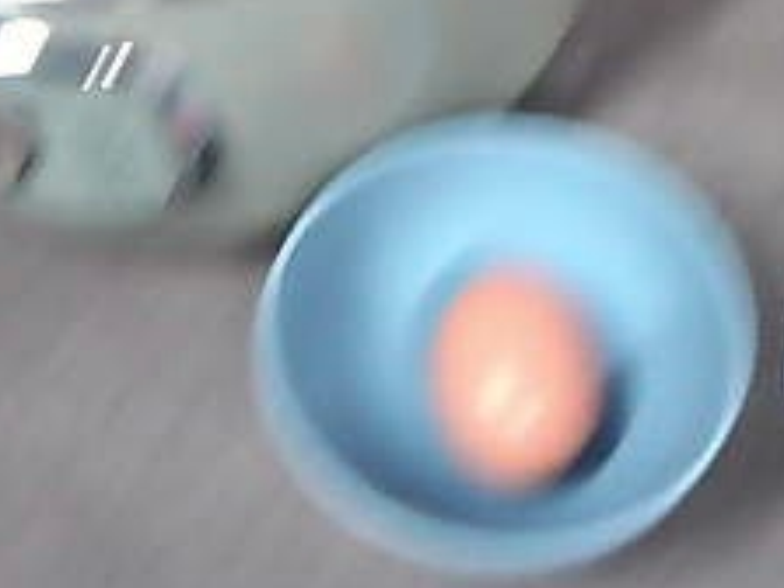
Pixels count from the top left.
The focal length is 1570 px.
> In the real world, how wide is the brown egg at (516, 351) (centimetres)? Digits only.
4.4
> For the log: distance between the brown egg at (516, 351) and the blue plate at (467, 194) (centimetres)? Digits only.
4.5
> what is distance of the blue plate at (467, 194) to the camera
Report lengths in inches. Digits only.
16.6
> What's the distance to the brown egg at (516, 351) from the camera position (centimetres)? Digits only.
39.8
